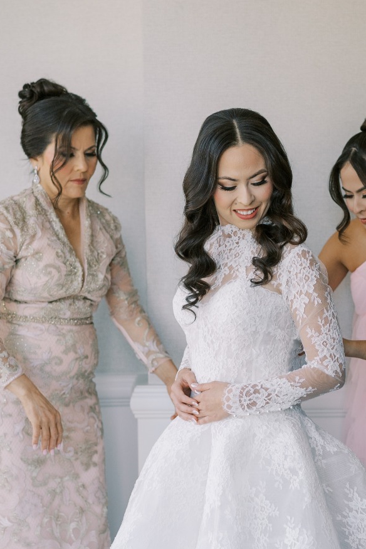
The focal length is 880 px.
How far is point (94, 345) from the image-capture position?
2888 millimetres

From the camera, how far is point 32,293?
273 cm

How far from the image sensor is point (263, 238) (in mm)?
2131

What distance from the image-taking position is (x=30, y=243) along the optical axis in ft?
8.85

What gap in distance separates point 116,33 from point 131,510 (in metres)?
1.89

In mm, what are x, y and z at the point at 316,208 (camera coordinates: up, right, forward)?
(227, 464, 3061)

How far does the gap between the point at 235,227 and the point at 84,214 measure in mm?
754

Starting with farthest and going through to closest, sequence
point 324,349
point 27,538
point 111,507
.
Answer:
point 111,507
point 27,538
point 324,349

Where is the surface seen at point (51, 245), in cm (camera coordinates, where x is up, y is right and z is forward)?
(8, -40, 271)

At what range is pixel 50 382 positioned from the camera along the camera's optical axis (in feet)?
9.08

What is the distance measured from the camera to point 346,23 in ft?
9.89

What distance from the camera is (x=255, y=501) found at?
1918 mm

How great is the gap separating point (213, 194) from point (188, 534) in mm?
813

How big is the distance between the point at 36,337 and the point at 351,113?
51.3 inches

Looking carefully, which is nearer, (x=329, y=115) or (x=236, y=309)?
(x=236, y=309)

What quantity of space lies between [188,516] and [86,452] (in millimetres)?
900

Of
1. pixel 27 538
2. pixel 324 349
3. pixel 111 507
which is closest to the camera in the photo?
pixel 324 349

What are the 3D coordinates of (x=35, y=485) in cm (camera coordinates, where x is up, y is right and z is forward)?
(-66, -46, 273)

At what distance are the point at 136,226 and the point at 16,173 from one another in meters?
0.47

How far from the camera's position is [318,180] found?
306 centimetres

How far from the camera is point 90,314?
2860 mm

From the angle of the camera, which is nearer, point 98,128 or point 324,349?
point 324,349

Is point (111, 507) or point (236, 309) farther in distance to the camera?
point (111, 507)
